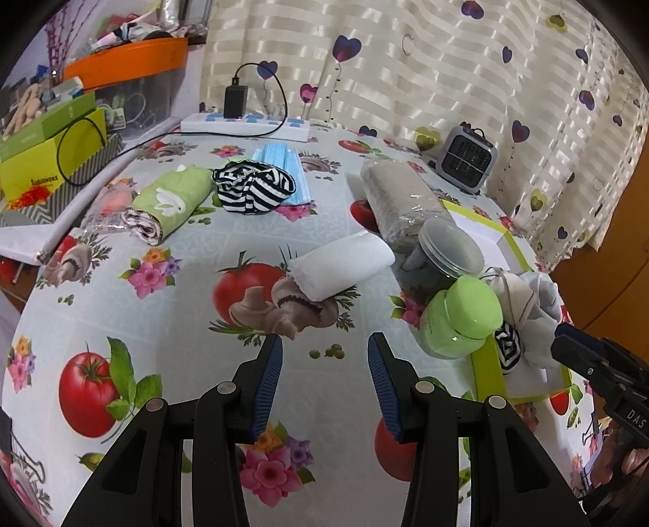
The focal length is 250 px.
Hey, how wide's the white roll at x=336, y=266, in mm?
approximately 43 mm
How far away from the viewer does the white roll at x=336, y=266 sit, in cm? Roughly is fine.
approximately 21 cm
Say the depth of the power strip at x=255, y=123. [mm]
approximately 390 mm
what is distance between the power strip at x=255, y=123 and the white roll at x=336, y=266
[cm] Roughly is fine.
approximately 36 cm
